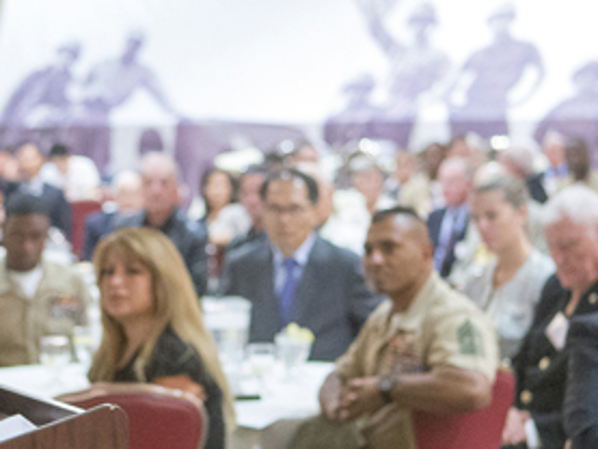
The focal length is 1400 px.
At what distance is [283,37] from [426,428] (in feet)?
36.9

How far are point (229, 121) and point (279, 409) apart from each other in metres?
10.8

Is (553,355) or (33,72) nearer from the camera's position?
(553,355)

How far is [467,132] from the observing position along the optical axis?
13.4 meters

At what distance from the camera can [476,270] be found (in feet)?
19.3

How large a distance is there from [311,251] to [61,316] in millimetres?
1308

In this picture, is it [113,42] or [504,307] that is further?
[113,42]

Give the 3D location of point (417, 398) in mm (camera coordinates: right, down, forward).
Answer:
(313, 461, 3724)

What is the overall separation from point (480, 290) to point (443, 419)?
2023 mm

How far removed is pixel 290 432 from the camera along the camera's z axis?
4.18 metres

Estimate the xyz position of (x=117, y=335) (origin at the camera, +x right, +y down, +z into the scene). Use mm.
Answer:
(-519, 318, 3987)

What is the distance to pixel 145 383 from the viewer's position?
3.86 meters

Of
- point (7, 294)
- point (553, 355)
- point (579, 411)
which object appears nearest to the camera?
point (579, 411)

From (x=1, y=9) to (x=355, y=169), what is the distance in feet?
25.6

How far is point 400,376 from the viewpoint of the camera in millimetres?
3777

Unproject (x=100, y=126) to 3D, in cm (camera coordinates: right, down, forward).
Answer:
(-218, -107, 1535)

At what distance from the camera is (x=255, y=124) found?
1476cm

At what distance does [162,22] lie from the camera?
49.7ft

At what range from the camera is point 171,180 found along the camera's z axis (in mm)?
6845

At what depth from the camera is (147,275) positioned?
3910mm

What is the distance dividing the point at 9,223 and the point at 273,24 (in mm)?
9521

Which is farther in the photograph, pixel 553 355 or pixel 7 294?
pixel 7 294

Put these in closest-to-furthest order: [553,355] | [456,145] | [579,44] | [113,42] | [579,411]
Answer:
1. [579,411]
2. [553,355]
3. [456,145]
4. [579,44]
5. [113,42]
